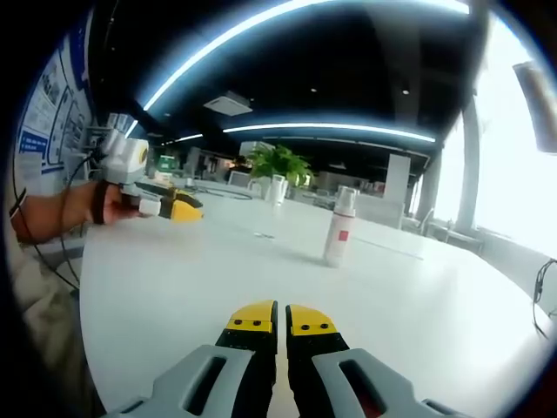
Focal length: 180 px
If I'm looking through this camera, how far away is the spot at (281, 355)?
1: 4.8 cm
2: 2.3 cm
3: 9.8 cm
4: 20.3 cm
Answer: 3
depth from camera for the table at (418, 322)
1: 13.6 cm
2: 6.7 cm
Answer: 1
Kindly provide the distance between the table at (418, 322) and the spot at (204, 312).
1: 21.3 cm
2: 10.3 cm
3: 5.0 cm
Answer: 1
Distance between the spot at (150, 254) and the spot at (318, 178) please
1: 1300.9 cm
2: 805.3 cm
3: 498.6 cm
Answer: 3
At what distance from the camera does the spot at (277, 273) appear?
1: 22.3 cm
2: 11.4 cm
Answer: 1
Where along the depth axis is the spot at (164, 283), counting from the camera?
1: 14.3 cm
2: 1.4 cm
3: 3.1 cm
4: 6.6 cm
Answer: 1
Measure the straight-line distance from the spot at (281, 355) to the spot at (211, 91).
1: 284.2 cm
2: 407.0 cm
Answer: 2
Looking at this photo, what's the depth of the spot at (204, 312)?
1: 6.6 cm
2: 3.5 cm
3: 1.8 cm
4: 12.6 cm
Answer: 4
